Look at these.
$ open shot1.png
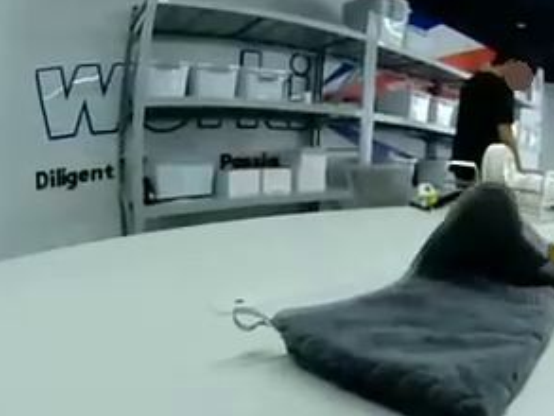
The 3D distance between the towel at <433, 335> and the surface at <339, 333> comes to 0.07 meters.
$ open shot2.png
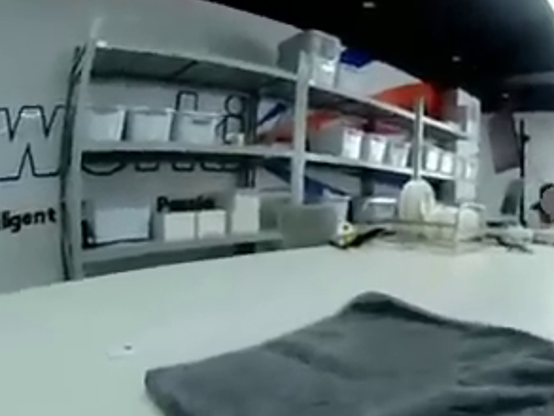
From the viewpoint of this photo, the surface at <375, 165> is 3.34 meters away.
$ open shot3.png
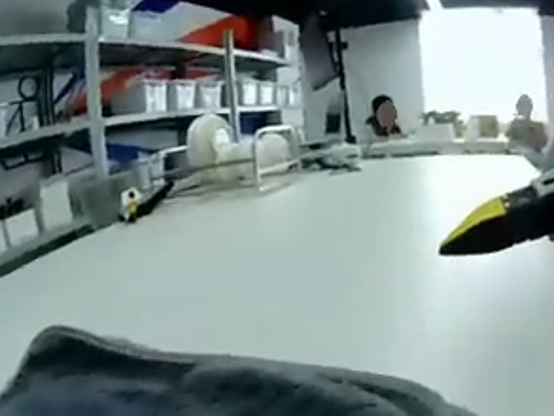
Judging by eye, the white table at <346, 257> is 0.44 meters from the camera.
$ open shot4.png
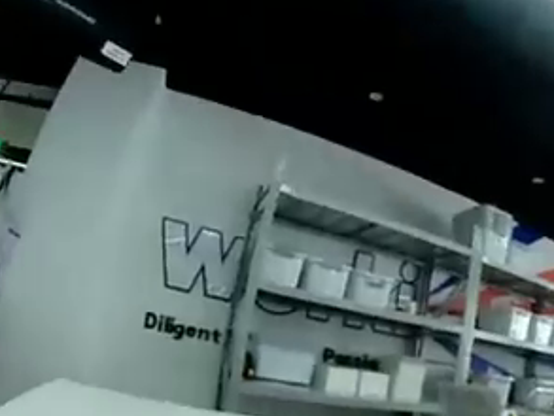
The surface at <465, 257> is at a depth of 2.70 meters.
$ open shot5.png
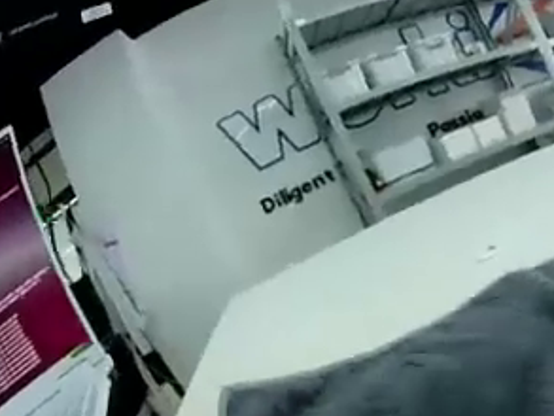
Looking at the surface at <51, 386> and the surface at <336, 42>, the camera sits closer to the surface at <51, 386>.
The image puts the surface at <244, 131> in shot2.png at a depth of 3.25 meters.
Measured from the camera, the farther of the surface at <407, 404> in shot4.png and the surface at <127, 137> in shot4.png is the surface at <127, 137> in shot4.png.
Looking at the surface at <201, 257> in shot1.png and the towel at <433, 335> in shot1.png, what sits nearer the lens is the towel at <433, 335> in shot1.png.
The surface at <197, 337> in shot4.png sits 2.53 meters from the camera.
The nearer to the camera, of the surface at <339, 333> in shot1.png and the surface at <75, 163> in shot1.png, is the surface at <339, 333> in shot1.png.
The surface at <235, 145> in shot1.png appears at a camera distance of 2.86 meters.
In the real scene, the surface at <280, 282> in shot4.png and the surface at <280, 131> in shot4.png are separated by 1.30 meters, point to point.
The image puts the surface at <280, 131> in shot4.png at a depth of 3.14 meters.
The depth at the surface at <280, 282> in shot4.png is 2.37 meters.
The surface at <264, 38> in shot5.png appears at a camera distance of 2.73 meters.
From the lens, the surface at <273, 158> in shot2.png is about 3.02 meters away.
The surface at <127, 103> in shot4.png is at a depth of 2.72 meters.
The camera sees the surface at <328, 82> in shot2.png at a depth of 3.02 meters.
